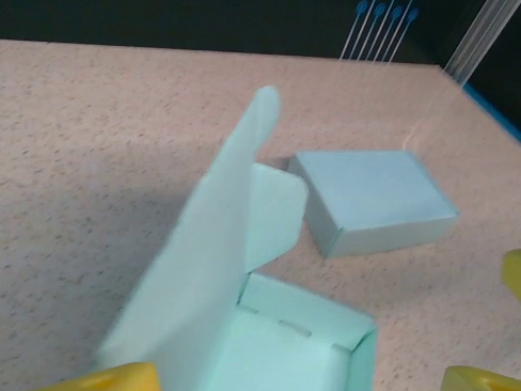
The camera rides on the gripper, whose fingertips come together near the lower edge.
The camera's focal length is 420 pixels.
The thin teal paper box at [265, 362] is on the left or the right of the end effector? Left.
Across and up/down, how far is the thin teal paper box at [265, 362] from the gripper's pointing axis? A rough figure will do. Left: 0.03 metres, down: 0.15 metres.
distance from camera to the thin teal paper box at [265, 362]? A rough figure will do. Around 0.30 metres.
